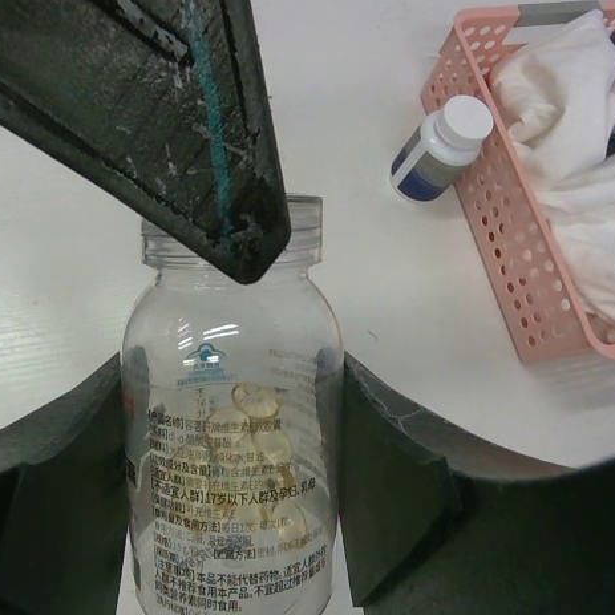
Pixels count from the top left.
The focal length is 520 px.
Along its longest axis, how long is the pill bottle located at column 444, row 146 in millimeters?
~91 millimetres

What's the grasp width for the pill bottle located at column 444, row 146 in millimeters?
~46 millimetres

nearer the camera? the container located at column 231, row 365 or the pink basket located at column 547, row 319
the container

